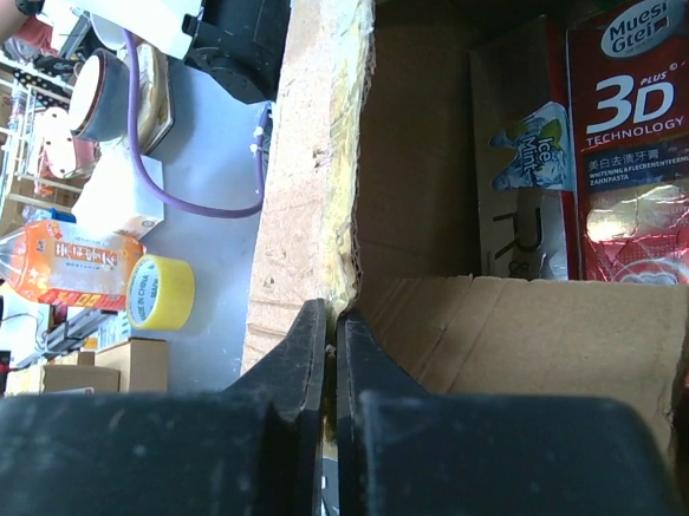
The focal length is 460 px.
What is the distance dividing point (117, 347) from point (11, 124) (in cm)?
320.1

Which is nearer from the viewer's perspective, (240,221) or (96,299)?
(240,221)

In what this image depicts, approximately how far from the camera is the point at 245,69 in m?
0.346

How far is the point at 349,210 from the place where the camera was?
0.132 meters

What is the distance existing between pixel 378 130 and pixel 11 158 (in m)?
3.333

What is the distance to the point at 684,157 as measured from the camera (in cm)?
19.2

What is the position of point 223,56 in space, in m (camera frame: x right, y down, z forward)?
(-0.088, -0.148, 0.336)

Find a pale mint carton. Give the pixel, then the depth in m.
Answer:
(524, 177), 0.236 m

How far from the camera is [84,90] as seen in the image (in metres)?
0.684

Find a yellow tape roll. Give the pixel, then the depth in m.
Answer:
(161, 293), 0.529 m

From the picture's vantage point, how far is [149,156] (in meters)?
0.698

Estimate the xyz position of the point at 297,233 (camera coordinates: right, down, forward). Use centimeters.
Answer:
(-1.7, -0.9, 16.5)

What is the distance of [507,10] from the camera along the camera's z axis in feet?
0.813

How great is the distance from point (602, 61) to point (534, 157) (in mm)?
53

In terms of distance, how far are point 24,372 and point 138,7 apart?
0.402 m

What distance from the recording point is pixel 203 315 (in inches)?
20.94

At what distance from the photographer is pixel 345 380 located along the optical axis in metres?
0.085

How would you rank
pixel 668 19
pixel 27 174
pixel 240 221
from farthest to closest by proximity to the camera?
pixel 27 174 > pixel 240 221 > pixel 668 19

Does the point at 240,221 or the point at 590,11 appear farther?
the point at 240,221
